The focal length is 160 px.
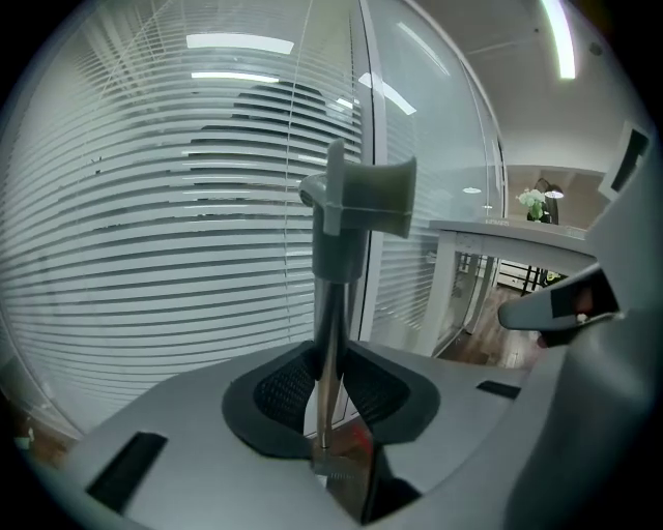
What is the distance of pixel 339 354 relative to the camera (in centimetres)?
8.7

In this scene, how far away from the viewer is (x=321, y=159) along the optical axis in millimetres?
237

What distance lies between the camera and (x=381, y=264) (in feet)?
1.138

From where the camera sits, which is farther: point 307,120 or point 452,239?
point 452,239

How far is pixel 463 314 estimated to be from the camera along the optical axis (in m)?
0.799

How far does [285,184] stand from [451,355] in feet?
3.514

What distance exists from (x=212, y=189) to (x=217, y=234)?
62 mm

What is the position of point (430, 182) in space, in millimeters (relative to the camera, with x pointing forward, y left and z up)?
(386, -289, 242)

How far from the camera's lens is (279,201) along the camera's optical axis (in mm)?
222

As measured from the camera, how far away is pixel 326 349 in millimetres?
86

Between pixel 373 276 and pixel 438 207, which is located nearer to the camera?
pixel 373 276

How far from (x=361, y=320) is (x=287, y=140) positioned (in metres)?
0.366

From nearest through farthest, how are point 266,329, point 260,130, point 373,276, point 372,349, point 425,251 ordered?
point 372,349, point 260,130, point 266,329, point 373,276, point 425,251

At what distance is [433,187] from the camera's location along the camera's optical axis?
0.397 m

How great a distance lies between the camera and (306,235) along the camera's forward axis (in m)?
0.256

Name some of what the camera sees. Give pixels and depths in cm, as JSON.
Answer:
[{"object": "dustpan", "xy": [339, 224], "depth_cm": 6.1}]

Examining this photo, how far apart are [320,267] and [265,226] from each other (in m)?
0.183

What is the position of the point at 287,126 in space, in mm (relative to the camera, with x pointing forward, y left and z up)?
(197, 72, 221)
